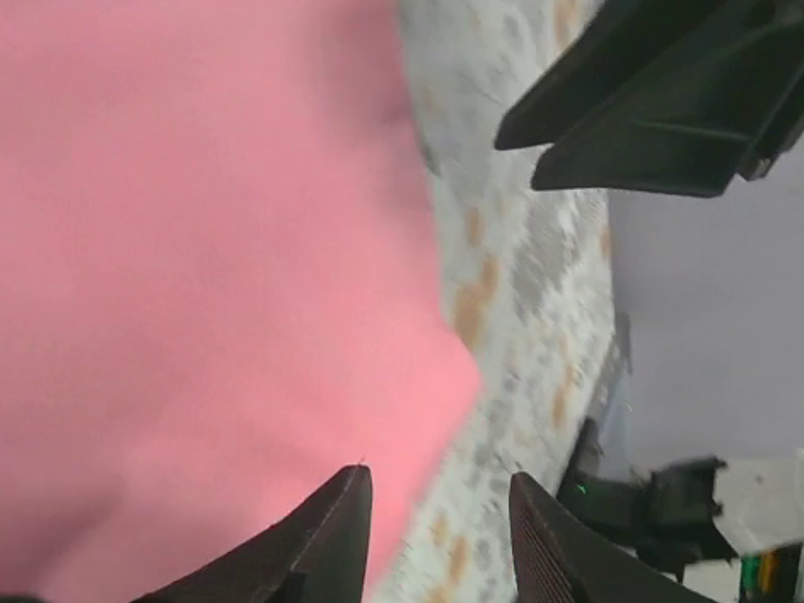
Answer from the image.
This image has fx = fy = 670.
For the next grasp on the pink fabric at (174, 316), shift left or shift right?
With respect to the fingers, the pink fabric at (174, 316) is located on the left.

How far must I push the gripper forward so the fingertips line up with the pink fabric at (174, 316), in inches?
Projected onto the approach axis, the distance from the fingertips to the pink fabric at (174, 316) comes to 2.3 inches.

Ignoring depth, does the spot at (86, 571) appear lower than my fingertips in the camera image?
Yes.

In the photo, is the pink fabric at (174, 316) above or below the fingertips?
In the photo, the pink fabric at (174, 316) is above the fingertips.

